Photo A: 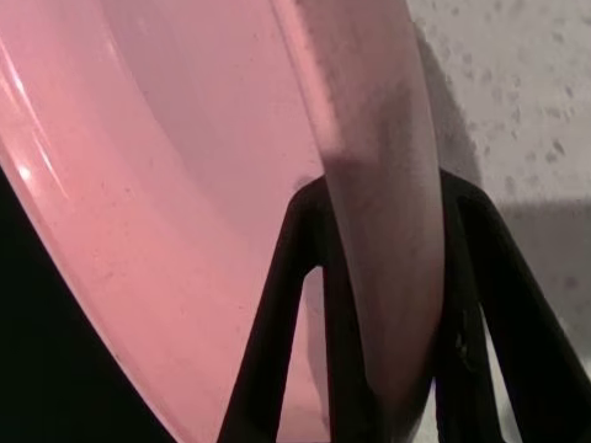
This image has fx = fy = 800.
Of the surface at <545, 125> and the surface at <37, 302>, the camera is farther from the surface at <37, 302>.
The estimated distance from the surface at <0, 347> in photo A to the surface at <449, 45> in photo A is 20.0 centimeters.
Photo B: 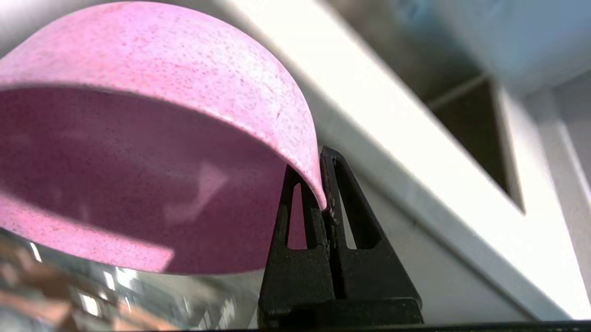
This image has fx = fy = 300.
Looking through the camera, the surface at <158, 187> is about 17.7 centimeters away.
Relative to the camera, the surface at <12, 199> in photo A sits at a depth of 29.9 centimeters.
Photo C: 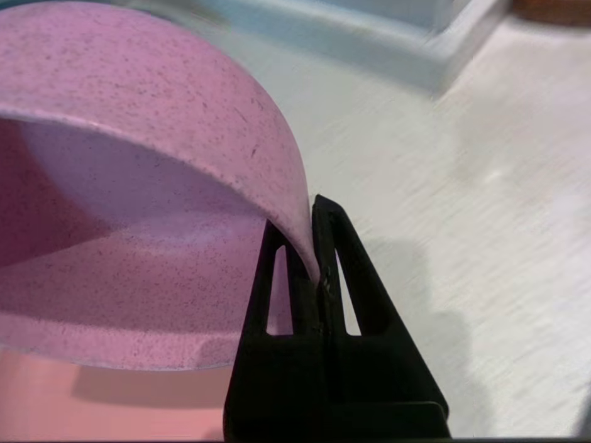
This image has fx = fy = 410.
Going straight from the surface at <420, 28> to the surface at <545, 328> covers 26.0 centimeters.
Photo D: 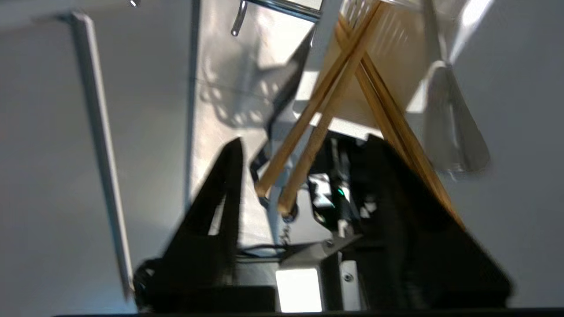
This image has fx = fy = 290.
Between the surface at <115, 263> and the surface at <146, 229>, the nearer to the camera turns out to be the surface at <115, 263>.
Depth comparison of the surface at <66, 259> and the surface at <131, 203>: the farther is the surface at <131, 203>.
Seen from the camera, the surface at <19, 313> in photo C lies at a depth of 15.9 centimeters.
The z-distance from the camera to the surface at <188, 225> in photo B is 18.3 centimeters.
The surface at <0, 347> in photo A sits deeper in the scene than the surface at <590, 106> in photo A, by 10.5 centimeters.
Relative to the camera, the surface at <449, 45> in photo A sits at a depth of 21.6 centimeters.
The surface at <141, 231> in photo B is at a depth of 17.4 centimeters.
